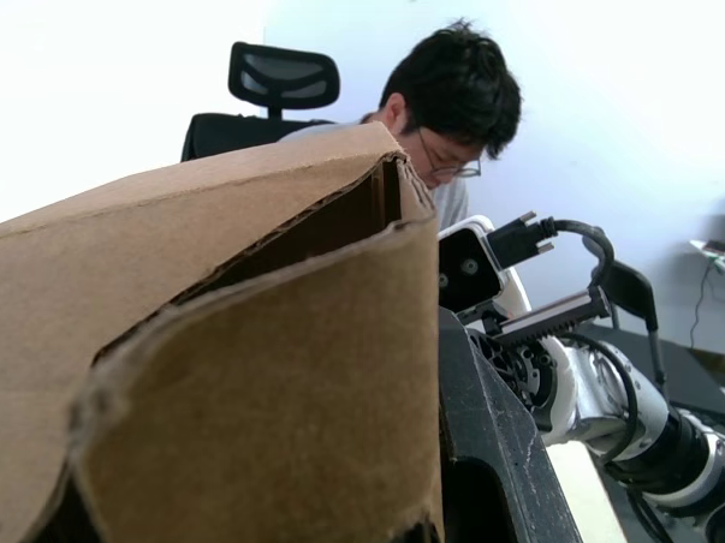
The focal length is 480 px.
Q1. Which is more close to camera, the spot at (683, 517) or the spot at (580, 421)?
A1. spot at (580, 421)

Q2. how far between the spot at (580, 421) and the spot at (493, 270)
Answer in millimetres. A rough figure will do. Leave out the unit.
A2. 105

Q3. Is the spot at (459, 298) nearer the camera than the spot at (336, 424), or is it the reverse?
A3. spot at (336, 424)

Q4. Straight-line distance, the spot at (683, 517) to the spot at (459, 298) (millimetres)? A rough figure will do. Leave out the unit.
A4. 242

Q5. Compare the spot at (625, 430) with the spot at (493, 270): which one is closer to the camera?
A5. spot at (493, 270)

